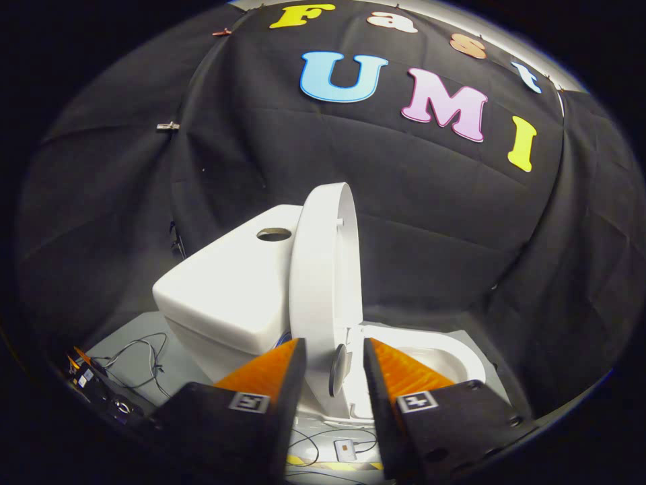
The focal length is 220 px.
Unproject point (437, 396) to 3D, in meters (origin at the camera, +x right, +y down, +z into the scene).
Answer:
(0.045, 0.071, 0.058)

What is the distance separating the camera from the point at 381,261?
90.3 centimetres

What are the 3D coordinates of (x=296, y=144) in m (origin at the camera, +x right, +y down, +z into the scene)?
(-0.102, -0.411, 0.732)

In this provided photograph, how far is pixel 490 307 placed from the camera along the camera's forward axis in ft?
3.16

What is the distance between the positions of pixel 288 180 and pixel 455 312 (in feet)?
3.81

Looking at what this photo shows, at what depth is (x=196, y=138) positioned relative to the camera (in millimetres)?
737

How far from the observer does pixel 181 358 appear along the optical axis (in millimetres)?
554

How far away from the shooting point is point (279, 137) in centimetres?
72.5

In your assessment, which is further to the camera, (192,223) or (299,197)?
(192,223)

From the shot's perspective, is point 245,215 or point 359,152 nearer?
point 359,152

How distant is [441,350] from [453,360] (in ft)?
0.17

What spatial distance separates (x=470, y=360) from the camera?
0.43m

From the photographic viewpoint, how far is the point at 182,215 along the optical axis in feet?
2.94

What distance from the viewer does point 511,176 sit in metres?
0.65

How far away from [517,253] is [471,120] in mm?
788

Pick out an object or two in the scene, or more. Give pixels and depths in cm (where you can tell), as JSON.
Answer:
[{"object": "white ceramic toilet bowl", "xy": [446, 360], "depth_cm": 48.4}, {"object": "grey floor", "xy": [126, 370]}, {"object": "white ceramic cistern", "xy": [224, 289]}, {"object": "small white box", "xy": [346, 449]}, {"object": "white plastic toilet lid", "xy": [321, 269]}]

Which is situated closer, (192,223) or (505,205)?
(505,205)

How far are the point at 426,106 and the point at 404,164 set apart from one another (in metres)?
0.29
